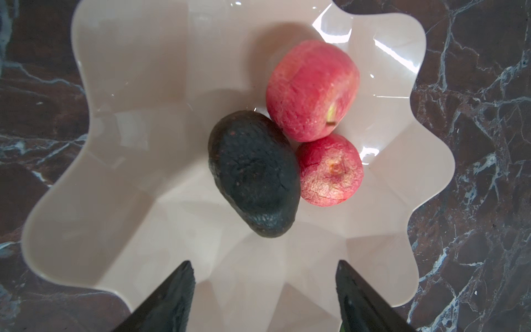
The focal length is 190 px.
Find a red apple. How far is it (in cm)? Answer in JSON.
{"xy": [314, 81], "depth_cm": 10.5}
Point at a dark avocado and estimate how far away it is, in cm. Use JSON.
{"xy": [253, 165], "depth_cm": 11.1}
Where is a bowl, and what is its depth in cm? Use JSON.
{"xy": [177, 61], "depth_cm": 10.7}
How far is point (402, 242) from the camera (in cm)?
15.9
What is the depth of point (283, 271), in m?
0.168
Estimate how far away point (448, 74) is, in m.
0.228
